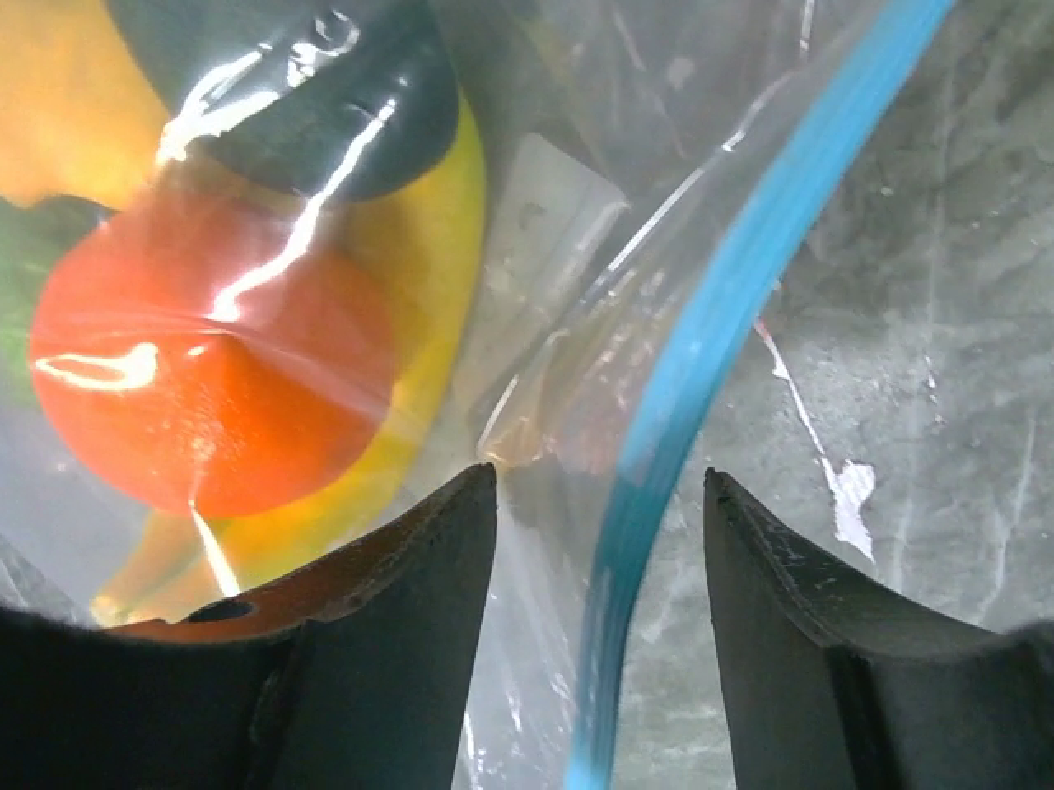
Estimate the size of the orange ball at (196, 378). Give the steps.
Actual size ≈ 7.0 cm
Edge pixels: (123, 489), (299, 224)
Size in the image = √((299 - 123)² + (489 - 224)²) = 318 px
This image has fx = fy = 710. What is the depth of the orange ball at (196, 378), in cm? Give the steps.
Depth = focal length · actual size / size in the image = 710 · 7.0 / 318 = 15.6 cm
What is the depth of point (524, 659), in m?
0.278
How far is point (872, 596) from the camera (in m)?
0.083
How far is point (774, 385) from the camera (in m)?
0.207
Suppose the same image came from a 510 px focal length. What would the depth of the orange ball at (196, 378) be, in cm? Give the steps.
Depth = focal length · actual size / size in the image = 510 · 7.0 / 318 = 11.2 cm
